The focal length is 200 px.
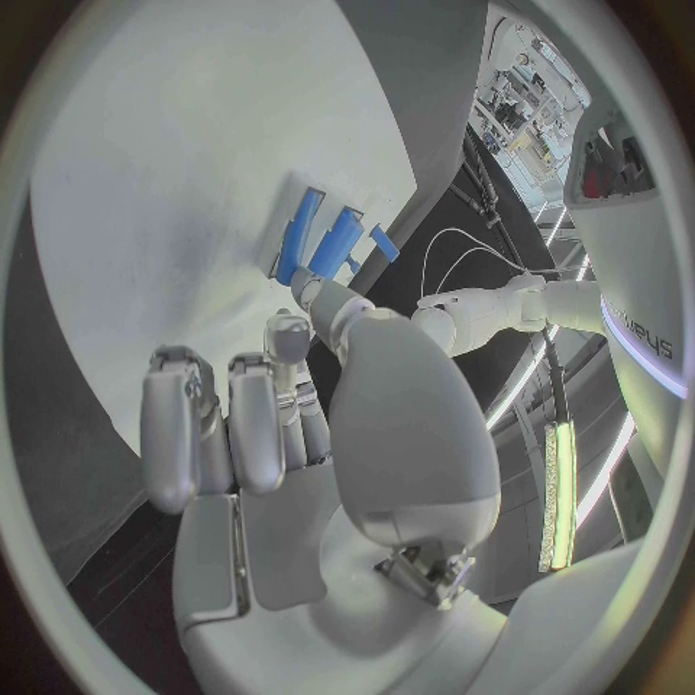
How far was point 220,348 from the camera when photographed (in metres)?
0.146

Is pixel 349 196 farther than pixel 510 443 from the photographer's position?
No

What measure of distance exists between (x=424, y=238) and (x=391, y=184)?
0.541 meters

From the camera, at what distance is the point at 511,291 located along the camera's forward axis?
1.148ft

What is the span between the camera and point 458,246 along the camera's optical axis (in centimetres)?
61.0

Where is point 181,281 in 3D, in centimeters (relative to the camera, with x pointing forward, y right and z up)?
(7.5, -7.7, 2.5)

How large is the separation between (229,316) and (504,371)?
1.300 m

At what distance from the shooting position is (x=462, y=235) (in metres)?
0.594

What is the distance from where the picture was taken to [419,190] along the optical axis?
29.8 centimetres

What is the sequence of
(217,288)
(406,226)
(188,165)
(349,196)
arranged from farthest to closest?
(406,226) → (349,196) → (217,288) → (188,165)

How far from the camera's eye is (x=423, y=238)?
2.096ft

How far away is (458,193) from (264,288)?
739 mm

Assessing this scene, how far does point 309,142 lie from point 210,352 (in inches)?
5.35

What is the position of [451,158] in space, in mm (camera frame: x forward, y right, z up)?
(302, 234, 319)

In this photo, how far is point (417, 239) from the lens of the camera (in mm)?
646

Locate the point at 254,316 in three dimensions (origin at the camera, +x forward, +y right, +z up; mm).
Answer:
(163, -76, 21)

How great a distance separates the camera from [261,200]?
85mm

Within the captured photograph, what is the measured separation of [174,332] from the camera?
89 millimetres

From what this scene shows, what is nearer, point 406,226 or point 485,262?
point 406,226

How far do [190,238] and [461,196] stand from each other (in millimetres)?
790

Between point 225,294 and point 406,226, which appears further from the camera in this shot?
point 406,226

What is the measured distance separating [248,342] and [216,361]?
0.128 feet

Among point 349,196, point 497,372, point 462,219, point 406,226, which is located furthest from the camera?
point 497,372
